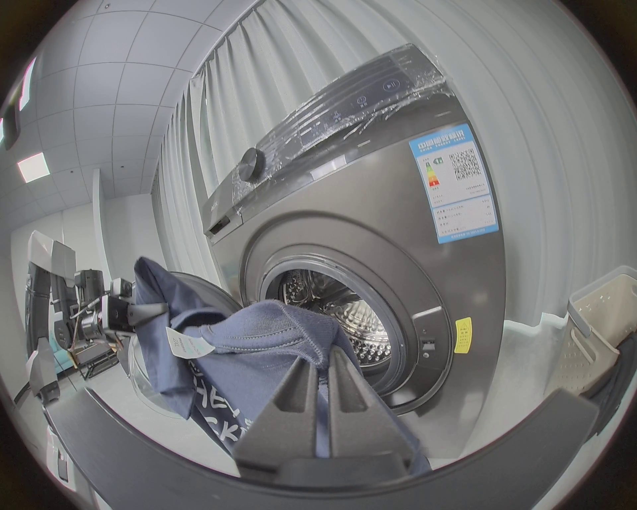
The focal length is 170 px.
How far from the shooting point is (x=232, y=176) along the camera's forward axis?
318 mm

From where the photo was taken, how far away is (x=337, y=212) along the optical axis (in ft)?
0.703

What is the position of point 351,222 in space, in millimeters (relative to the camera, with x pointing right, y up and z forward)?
(40, 39, 211)

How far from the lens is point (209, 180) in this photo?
3.922 ft

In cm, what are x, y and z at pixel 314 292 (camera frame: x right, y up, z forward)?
(-2.0, -15.5, 69.3)

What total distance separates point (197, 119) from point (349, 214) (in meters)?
1.912

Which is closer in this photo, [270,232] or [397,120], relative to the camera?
[397,120]

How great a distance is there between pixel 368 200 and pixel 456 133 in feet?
0.389

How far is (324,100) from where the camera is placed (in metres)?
0.177

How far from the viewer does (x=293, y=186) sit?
236mm

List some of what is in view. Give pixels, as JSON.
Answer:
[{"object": "lit rectangular light", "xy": [32, 166]}]

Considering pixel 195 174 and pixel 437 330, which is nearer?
pixel 437 330

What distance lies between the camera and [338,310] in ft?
2.102

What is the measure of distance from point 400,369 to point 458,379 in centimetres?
9.1

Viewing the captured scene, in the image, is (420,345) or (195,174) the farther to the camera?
(195,174)

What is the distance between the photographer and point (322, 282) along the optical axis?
66.5cm

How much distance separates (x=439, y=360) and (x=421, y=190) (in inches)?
8.84

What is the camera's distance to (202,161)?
114.8 cm
